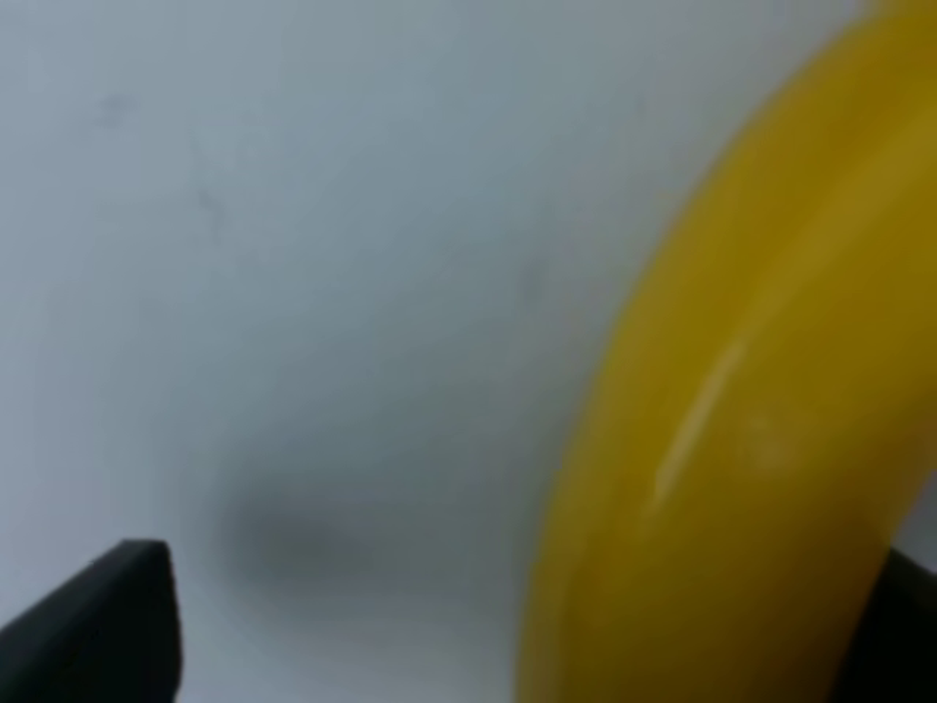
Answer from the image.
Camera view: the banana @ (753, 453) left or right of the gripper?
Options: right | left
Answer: right
